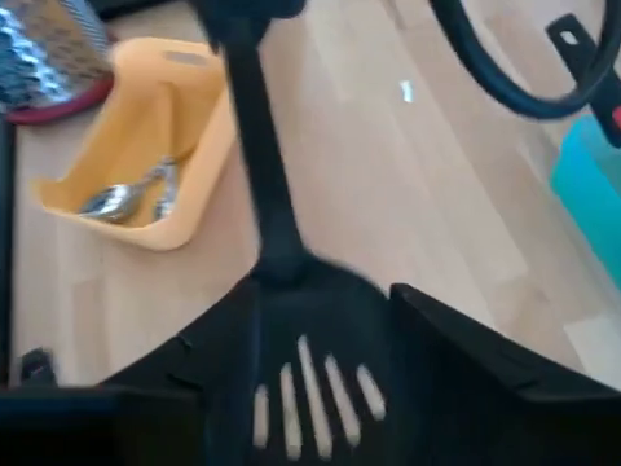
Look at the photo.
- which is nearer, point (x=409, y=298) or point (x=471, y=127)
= point (x=409, y=298)
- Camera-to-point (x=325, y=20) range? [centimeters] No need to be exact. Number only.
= 52
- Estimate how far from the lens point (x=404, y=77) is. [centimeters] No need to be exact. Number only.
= 47
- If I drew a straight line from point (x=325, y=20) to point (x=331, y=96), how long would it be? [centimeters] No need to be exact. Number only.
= 12
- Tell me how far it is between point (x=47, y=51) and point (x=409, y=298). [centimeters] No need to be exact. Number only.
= 49
